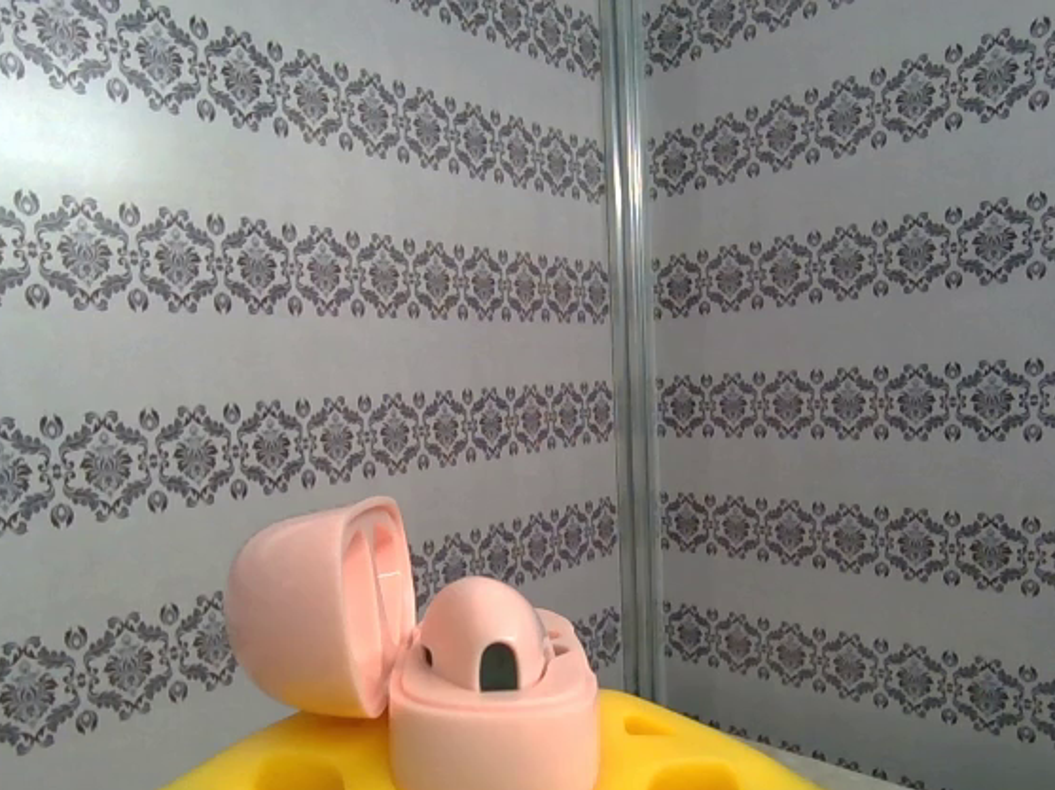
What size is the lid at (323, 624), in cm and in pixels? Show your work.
Real span ~ 2.0 cm
Endpoints: (307, 516), (337, 714)
Span in the image = sqrt((337 - 307)**2 + (714 - 516)**2) = 200 px
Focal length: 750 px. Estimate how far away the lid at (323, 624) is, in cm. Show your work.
Depth = focal length * real span / span in the image = 750 * 2.0 / 200 = 7.5 cm
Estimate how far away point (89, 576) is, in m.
0.474
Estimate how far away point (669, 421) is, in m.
0.862
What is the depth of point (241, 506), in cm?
54.8
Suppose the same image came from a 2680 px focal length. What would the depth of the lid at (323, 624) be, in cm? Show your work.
Depth = focal length * real span / span in the image = 2680 * 2.0 / 200 = 26.8 cm
